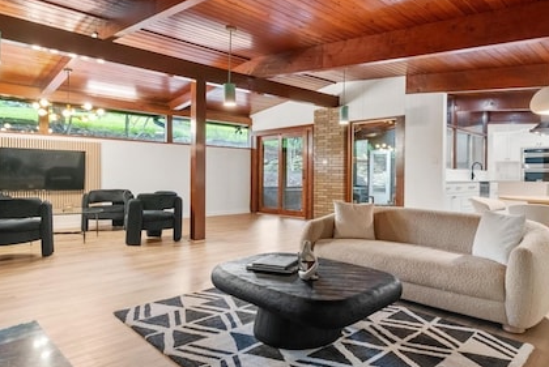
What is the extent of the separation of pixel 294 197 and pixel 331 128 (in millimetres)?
2047

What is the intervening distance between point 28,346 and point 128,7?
3246 millimetres

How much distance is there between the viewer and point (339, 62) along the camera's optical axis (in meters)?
4.95

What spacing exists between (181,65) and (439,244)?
172 inches

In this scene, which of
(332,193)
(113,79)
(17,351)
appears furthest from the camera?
(332,193)

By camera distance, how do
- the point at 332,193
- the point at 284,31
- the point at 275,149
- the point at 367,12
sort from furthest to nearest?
the point at 275,149, the point at 332,193, the point at 284,31, the point at 367,12

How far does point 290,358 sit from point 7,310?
2.33 m

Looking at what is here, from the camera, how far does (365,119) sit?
771cm

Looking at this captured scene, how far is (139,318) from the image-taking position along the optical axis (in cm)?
294

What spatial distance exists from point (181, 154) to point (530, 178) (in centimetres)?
796

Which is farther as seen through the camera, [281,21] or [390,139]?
[390,139]

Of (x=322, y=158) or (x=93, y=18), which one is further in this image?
(x=322, y=158)

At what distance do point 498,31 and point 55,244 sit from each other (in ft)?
21.2

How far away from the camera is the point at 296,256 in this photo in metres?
2.89

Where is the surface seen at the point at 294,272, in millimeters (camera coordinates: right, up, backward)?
(147, -595, -2539)

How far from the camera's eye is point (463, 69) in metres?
5.97

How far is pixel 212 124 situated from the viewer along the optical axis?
381 inches

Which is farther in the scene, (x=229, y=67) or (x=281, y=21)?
(x=229, y=67)

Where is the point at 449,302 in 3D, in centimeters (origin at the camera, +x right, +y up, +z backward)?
(136, -92, -281)

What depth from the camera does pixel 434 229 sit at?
3517 mm

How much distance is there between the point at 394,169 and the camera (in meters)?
7.39

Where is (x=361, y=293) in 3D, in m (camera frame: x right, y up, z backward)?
(0.50, -0.62, -2.11)

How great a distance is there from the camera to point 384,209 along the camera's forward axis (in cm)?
404
